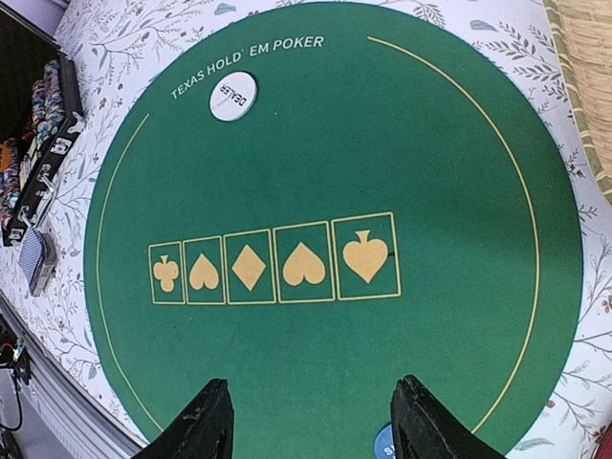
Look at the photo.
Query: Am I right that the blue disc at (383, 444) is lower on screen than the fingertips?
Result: yes
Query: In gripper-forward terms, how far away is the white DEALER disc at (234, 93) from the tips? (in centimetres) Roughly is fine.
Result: 22
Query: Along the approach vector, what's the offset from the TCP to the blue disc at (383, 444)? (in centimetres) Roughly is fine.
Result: 5
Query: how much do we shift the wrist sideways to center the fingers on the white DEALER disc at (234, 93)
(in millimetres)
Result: left by 64
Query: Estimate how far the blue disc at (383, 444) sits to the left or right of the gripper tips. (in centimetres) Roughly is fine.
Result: right by 5
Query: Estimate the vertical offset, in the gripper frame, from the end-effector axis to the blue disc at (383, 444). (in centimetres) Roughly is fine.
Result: down by 14
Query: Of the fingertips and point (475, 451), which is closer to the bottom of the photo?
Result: point (475, 451)
